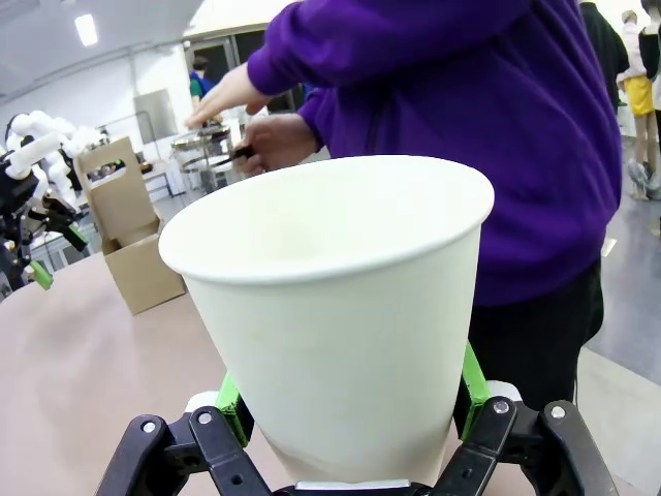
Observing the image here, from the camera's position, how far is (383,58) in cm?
26.7

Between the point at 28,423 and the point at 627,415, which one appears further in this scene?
the point at 627,415

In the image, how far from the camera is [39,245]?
1.591 meters

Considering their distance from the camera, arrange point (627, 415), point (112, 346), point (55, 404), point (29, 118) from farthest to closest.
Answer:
point (29, 118) → point (627, 415) → point (112, 346) → point (55, 404)

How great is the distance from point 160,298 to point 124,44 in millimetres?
5822

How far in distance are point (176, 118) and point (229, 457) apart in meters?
6.265

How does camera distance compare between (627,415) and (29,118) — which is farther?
(29,118)

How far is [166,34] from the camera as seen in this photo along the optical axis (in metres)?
4.625

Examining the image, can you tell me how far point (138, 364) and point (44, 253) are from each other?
1858mm

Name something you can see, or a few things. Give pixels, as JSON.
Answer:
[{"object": "metal-framed press jug", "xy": [208, 154]}, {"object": "cup", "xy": [341, 311]}]

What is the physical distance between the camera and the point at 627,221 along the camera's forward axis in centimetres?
221.7

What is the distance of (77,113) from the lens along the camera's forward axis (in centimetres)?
453.2

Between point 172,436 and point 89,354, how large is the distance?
38.5cm

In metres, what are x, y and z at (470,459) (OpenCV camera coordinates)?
(0.033, 0.047, 0.075)

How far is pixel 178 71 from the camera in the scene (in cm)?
518.3

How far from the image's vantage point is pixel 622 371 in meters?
1.085

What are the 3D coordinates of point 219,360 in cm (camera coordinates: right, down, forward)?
(-10.6, 9.9, 33.9)

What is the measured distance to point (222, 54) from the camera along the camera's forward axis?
539.2cm
